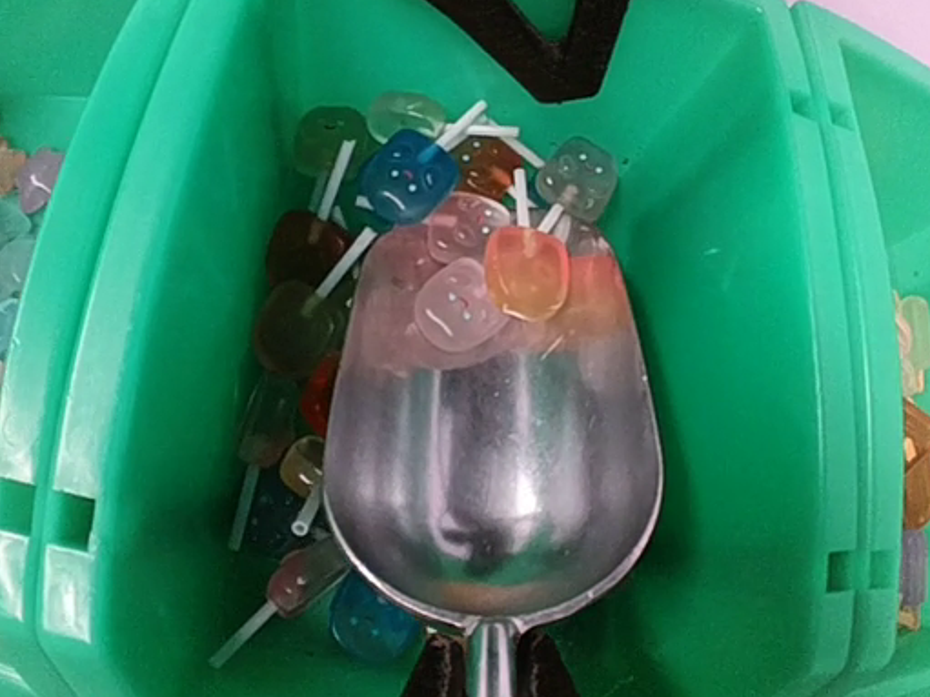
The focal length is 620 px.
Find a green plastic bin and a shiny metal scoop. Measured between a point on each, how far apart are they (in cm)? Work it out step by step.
Green plastic bin: pixel (727, 630), depth ≈ 10.1 cm
Shiny metal scoop: pixel (495, 484), depth ≈ 9.2 cm
Offset across the image ≈ 5.3 cm
Depth offset = 10.1 - 9.2 = 0.9 cm
Straight-line distance = sqrt(offset across the image^2 + depth offset^2) = sqrt(5.3^2 + 0.9^2) = 5.4 cm
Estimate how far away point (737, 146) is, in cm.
12.4
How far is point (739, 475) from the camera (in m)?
0.108
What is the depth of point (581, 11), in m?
0.110
